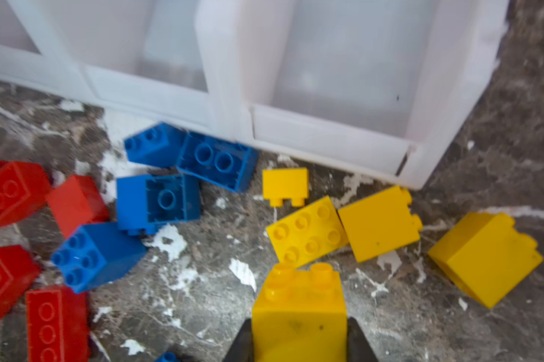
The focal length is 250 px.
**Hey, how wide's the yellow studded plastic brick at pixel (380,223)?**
3.8 centimeters wide.

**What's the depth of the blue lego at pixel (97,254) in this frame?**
16.9 centimeters or so.

